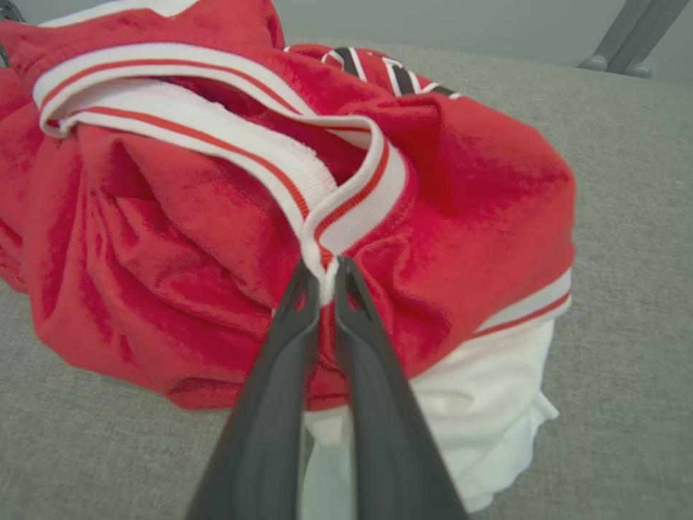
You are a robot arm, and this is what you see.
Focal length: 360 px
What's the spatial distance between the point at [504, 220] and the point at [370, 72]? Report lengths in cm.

Close to 7.8 cm.

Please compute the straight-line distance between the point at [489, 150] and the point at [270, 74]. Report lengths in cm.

It comes to 7.7 cm.

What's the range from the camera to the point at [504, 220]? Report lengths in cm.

Its depth is about 9.8 cm.

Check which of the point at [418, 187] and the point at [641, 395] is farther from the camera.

That would be the point at [641, 395].

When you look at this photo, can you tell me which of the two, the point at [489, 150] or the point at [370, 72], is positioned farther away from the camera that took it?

The point at [370, 72] is farther.

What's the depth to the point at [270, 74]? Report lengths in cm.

I'd say 11.7 cm.

